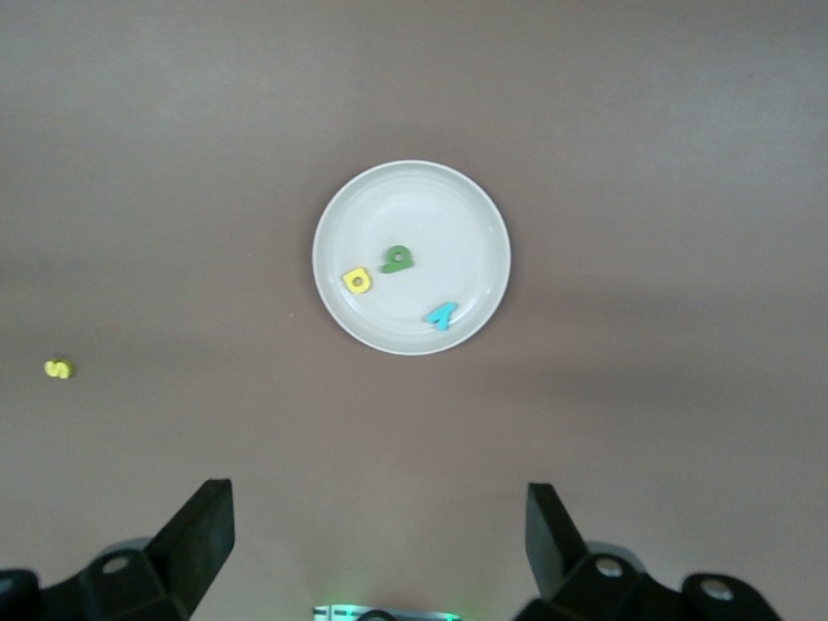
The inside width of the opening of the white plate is 18.8 cm.
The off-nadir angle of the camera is 15°.
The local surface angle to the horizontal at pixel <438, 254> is 2°.
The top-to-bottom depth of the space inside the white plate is 1.7 cm.
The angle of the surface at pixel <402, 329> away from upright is 71°.
